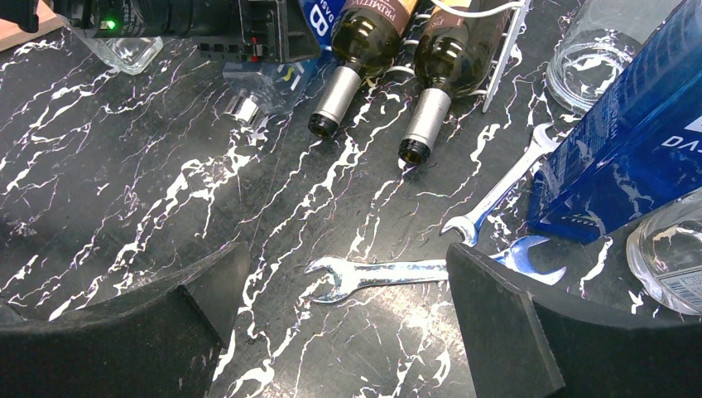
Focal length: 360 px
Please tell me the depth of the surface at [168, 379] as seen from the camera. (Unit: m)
0.085 m
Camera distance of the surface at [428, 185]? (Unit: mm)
354 mm
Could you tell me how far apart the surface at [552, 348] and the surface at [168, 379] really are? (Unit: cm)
8.6 cm
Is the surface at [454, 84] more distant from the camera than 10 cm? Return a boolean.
True
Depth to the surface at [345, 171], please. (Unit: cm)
36.7 cm
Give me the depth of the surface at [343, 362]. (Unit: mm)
300 mm
